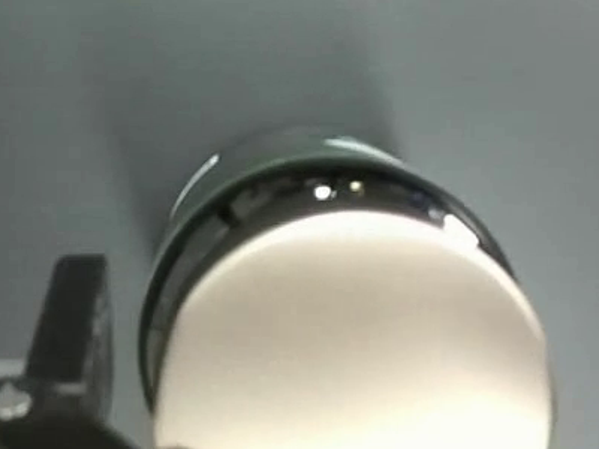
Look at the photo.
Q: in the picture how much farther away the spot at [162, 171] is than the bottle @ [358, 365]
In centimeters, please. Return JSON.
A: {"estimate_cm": 11.7}
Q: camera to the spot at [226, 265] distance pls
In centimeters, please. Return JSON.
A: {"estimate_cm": 14.2}
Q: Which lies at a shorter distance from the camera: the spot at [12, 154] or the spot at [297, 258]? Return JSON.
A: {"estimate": "spot at [297, 258]"}
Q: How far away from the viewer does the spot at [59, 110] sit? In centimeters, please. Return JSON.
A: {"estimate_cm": 25.6}
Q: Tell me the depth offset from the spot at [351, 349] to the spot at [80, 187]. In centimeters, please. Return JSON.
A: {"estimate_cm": 11.7}
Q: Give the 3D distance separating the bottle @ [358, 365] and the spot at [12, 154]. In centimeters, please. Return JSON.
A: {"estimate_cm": 14.2}
